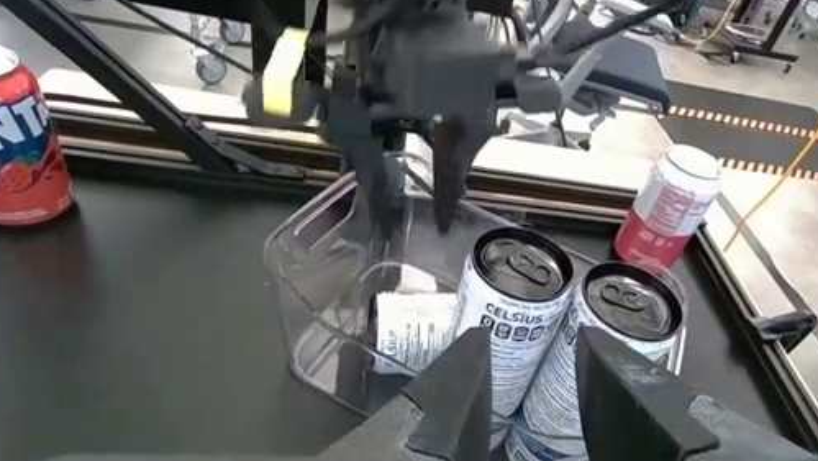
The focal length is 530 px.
| forward end effector travel left to the white soda can at pixel (515, 281) | 122 millimeters. |
